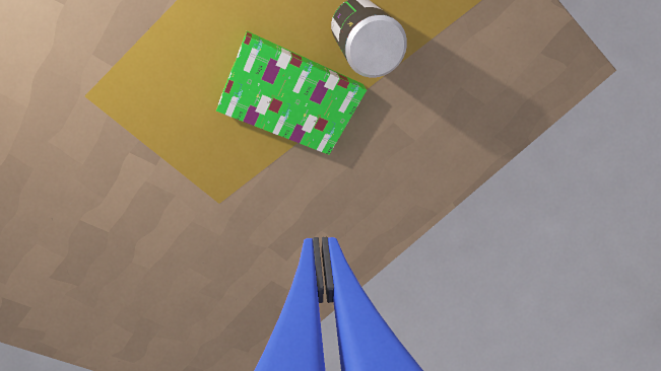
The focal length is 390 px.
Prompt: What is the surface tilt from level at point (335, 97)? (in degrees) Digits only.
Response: 0

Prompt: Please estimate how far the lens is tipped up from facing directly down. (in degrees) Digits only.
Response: 36

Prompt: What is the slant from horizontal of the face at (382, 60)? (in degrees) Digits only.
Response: 0

